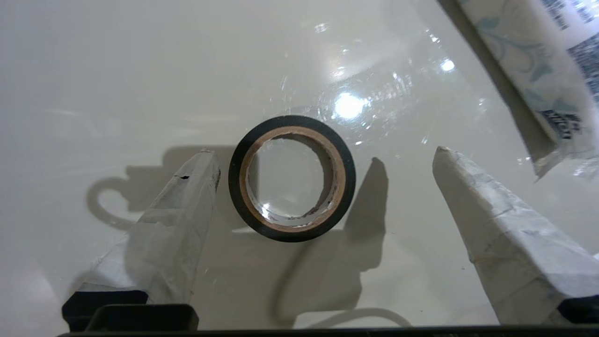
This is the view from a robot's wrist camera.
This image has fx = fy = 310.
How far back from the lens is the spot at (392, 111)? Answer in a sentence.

Its depth is about 18.5 cm.

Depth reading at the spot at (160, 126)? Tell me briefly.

Approximately 17.6 cm.

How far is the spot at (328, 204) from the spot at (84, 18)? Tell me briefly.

Approximately 17.1 cm.

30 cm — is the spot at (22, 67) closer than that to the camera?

yes

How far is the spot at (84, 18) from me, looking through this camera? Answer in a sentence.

It's roughly 16.8 cm from the lens.

